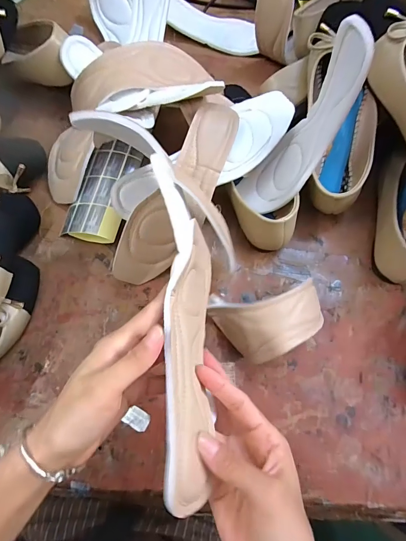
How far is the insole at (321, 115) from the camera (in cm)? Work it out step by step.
Endpoints: (370, 28), (253, 210)
Real size ≈ 23.8 cm
Apparent size = √((370 - 253)² + (210 - 28)²) = 216 px
Focal length ≈ 340 px
Distance = focal length · real size / apparent size = 340 · 23.8 / 216 = 37.5 cm
